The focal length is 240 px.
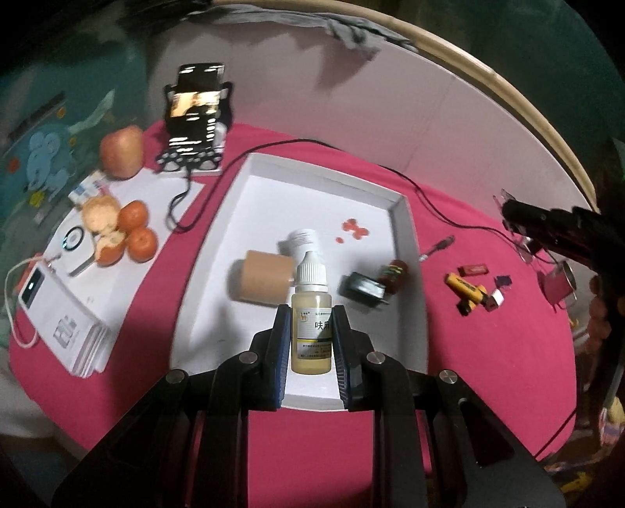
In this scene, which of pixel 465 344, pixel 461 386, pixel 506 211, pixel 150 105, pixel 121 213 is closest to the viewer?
pixel 461 386

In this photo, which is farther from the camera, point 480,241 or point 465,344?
point 480,241

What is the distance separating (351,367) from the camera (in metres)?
0.075

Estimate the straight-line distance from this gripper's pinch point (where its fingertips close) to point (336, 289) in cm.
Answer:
16.0

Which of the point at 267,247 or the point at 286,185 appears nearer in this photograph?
the point at 267,247

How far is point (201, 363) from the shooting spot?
20.6 centimetres

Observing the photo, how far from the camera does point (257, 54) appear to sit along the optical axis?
0.309m

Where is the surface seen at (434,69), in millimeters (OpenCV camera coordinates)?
(214, -318, 278)

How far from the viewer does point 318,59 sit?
12.19 inches

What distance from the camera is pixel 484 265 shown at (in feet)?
1.195

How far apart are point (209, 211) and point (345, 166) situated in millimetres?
262

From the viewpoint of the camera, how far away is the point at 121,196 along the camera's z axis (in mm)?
279

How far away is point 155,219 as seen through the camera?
0.907 feet

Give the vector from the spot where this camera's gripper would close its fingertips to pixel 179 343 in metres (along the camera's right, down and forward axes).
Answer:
(-0.118, 0.045, 0.055)

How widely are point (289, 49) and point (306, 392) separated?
0.497 metres

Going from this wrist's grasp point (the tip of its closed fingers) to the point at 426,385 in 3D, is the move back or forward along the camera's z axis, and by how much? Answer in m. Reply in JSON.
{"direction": "back", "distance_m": 0.064}

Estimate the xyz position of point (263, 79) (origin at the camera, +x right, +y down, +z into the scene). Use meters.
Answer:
(-0.083, -0.322, 0.351)

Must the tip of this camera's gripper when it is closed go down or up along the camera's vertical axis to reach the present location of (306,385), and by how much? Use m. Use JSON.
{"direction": "down", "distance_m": 0.098}

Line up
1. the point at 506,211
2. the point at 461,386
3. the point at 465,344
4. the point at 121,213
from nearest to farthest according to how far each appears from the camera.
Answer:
the point at 461,386 → the point at 506,211 → the point at 121,213 → the point at 465,344

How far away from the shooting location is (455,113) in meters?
0.330

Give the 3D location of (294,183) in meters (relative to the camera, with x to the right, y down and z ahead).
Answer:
(-0.023, -0.113, 0.364)

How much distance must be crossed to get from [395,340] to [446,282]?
14.4 centimetres

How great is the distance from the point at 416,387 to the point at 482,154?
51.5 cm

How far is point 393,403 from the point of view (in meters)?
0.057

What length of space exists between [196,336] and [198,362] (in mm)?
28

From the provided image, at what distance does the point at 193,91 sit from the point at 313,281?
0.353m

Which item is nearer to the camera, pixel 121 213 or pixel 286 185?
pixel 121 213
